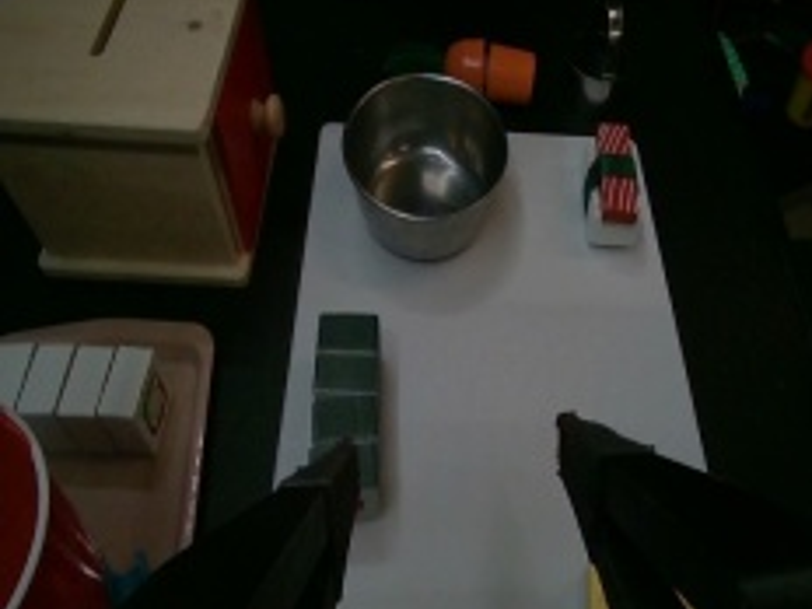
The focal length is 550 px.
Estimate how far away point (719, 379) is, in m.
0.380
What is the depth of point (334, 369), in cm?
32.1
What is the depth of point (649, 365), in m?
0.379
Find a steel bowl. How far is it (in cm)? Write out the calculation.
Pixel: (425, 155)
Edge pixels: (348, 166), (505, 166)
Size in the image = 505 - 348 = 157 px
Real size ≈ 11.7 cm
Distance = focal length · real size / size in the image = 550 · 11.7 / 157 = 41.0 cm
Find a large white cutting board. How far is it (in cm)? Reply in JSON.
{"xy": [474, 533], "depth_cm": 32.4}
